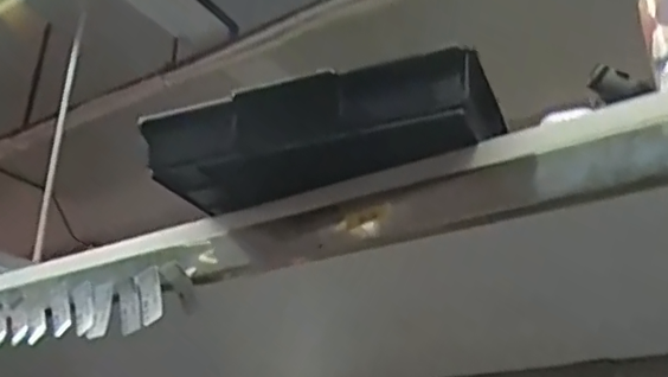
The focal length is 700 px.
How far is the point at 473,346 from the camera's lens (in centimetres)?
223.8

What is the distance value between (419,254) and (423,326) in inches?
11.20

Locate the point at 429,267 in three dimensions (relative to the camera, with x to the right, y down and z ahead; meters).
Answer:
(0.282, 0.233, 2.086)

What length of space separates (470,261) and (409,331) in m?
0.300

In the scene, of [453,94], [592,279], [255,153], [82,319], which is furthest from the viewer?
[592,279]

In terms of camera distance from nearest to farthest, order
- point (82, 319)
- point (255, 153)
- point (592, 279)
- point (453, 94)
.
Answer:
point (453, 94)
point (255, 153)
point (82, 319)
point (592, 279)

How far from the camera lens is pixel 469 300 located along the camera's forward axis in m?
2.166

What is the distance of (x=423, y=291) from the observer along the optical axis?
2115 mm

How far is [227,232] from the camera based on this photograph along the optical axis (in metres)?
0.618

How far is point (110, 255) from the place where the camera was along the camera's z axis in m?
0.715

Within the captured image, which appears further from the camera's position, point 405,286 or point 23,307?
point 405,286

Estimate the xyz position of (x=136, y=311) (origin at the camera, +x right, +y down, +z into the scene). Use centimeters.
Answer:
(-18.2, 11.3, 65.2)

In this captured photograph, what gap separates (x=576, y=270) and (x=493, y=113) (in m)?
1.655

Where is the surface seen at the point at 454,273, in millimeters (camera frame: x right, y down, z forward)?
(358, 252, 2101)

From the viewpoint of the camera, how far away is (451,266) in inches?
82.33

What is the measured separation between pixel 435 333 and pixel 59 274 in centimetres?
161.6

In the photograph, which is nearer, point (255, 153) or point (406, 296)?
point (255, 153)

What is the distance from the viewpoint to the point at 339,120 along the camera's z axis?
0.505m

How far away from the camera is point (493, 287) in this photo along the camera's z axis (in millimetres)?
2143

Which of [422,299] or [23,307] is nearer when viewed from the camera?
[23,307]

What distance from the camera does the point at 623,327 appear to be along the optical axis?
205.9 cm

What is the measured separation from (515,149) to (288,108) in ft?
0.552

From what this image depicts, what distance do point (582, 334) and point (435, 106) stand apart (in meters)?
1.915
